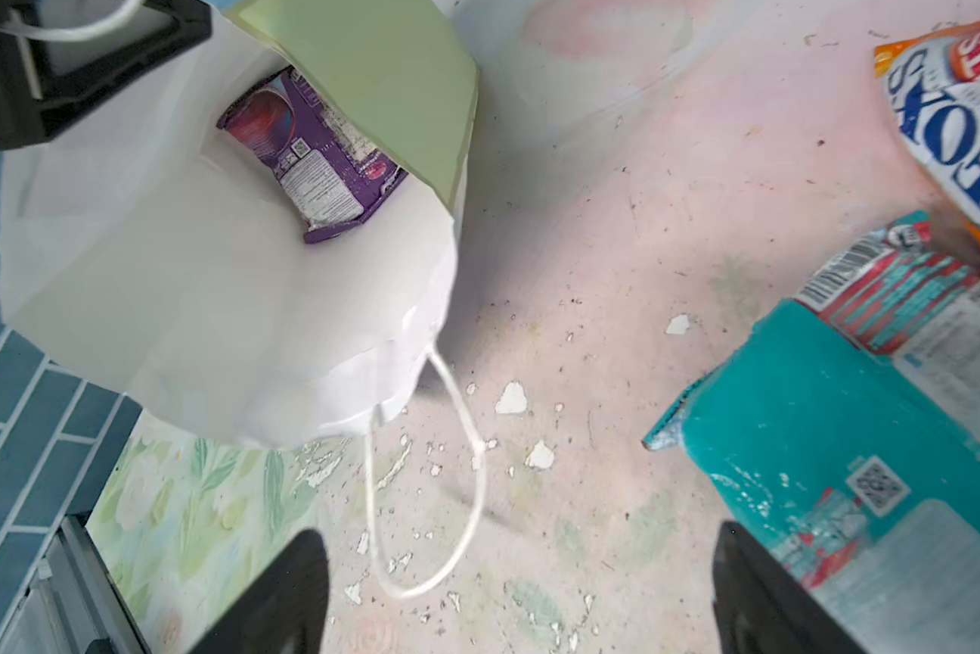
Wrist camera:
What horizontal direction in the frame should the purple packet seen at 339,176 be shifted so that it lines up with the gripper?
Right.
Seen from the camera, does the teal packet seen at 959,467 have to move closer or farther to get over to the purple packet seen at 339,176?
Farther.
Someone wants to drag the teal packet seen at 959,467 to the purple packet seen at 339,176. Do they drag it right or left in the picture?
Left.
